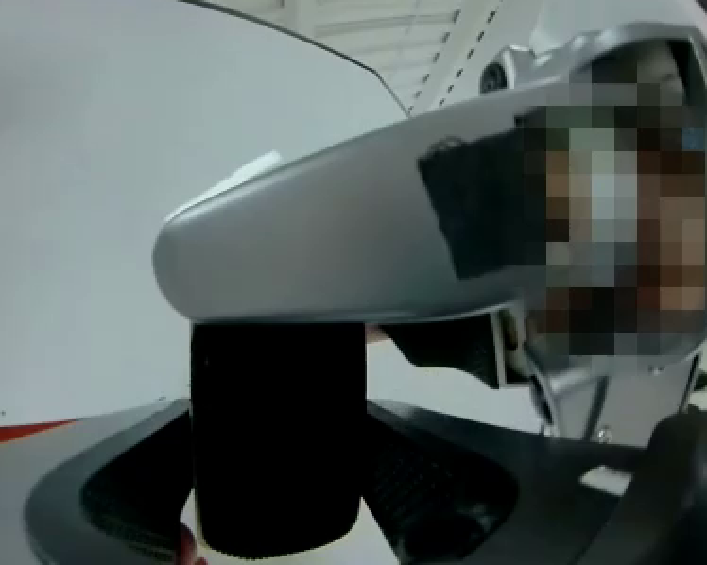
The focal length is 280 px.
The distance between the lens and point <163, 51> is 20 cm.
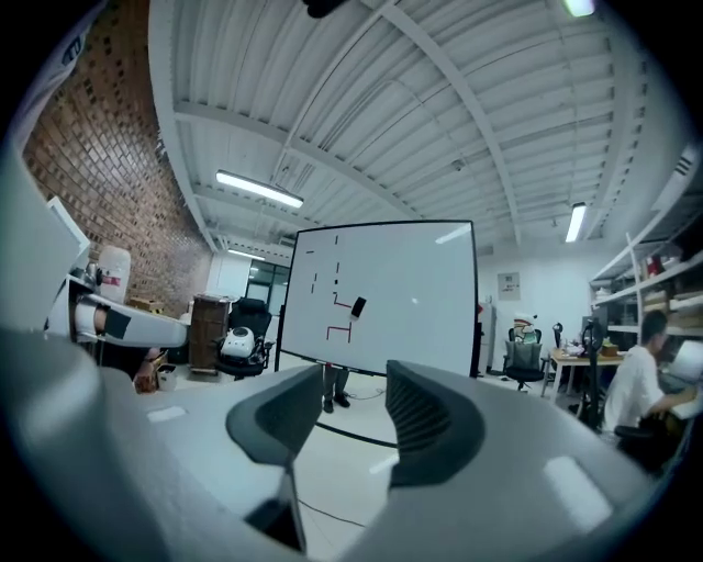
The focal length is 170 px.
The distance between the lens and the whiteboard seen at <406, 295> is 87 cm.
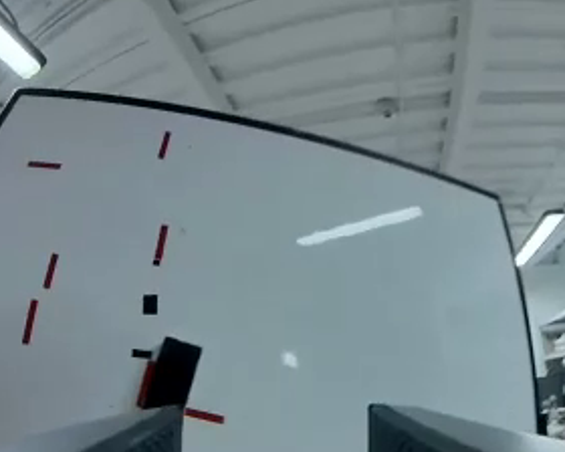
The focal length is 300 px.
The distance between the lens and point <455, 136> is 195 cm.
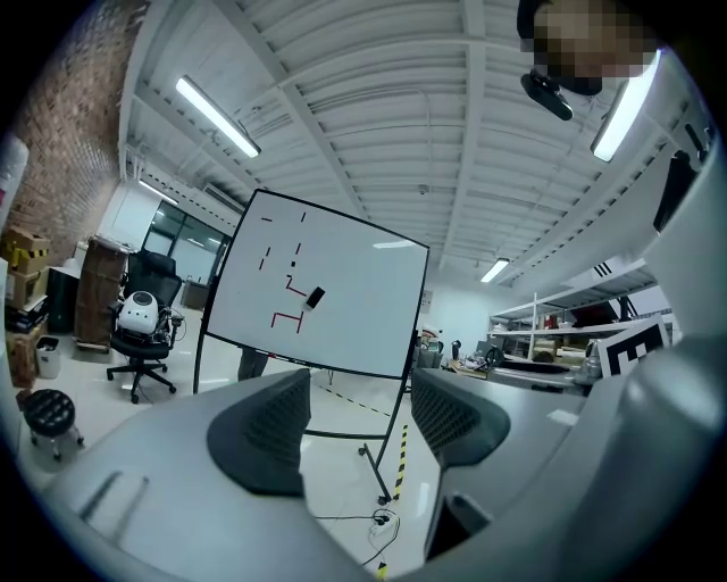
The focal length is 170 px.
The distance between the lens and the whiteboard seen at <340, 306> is 94 cm.
